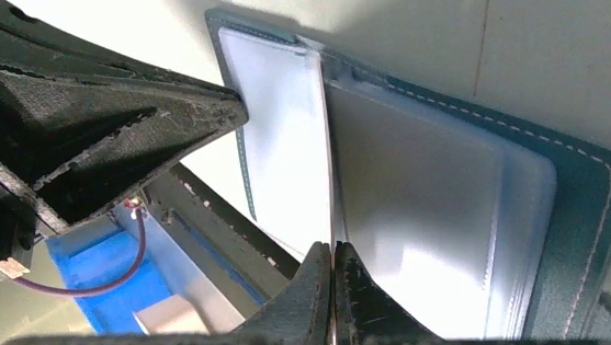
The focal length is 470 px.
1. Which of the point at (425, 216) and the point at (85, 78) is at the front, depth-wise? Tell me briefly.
The point at (425, 216).
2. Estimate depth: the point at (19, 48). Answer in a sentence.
That's 0.151 m.
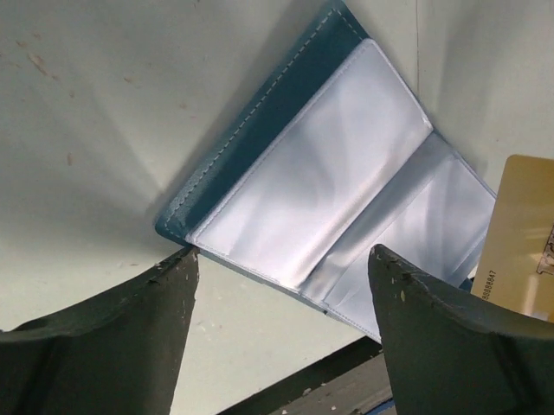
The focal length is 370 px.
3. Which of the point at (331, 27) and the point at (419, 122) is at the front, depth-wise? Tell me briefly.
The point at (331, 27).
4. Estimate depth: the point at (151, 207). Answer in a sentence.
That's 0.137 m.
